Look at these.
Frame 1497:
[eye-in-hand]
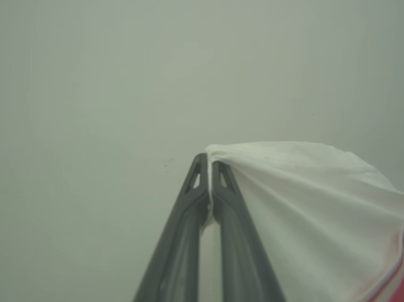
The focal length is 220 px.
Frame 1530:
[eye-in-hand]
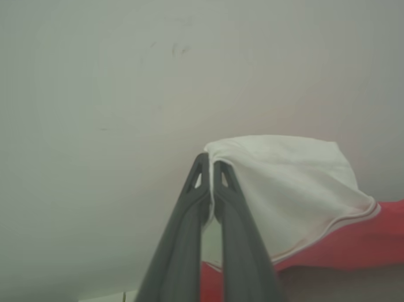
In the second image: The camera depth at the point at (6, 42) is 255 mm.
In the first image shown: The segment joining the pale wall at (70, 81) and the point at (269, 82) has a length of 428 mm.
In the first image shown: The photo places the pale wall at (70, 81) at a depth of 453 mm.
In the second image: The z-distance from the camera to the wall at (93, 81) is 279 mm.
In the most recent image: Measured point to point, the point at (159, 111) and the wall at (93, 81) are 89 mm apart.
